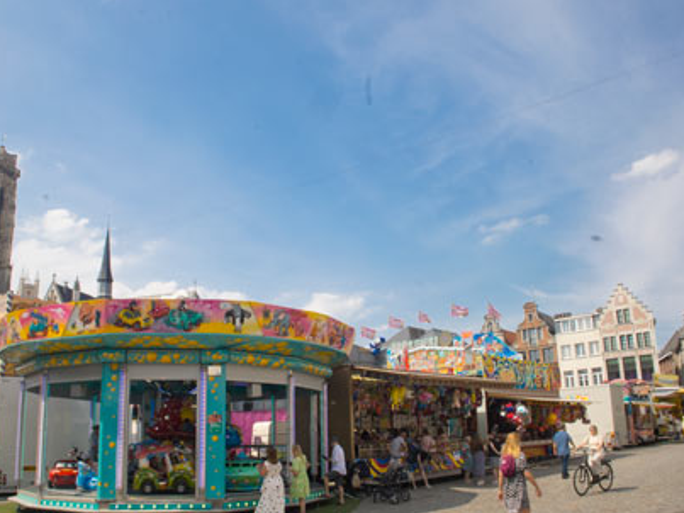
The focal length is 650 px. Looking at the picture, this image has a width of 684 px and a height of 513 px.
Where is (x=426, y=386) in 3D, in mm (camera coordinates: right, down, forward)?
(2884, 4376, 21746)

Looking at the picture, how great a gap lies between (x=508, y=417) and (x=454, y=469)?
4.76 meters

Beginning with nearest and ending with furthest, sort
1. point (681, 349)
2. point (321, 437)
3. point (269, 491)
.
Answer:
1. point (269, 491)
2. point (321, 437)
3. point (681, 349)

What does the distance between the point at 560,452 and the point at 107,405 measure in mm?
12750

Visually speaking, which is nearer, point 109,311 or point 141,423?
point 109,311

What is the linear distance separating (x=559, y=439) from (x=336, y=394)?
22.5ft

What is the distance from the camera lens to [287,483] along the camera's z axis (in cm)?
1520

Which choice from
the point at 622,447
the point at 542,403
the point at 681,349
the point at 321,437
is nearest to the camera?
the point at 321,437

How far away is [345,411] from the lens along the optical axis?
18938 mm

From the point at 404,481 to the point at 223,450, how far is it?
556 centimetres

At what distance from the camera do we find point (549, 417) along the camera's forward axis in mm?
28724

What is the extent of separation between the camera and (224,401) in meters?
14.6

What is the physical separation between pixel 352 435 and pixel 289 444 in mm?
3455

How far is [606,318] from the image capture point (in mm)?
58826

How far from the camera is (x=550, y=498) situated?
1516cm

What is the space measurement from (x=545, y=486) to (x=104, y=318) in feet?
40.8

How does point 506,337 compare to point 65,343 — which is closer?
point 65,343

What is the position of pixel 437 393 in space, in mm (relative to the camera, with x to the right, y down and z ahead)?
(3317, 4734, 22335)

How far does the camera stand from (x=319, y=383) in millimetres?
17331

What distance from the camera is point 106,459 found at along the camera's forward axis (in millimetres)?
14057

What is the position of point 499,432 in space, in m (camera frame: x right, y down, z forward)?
(6.26, 6.94, 25.33)

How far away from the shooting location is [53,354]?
50.5 feet

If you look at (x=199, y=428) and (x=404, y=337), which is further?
(x=404, y=337)
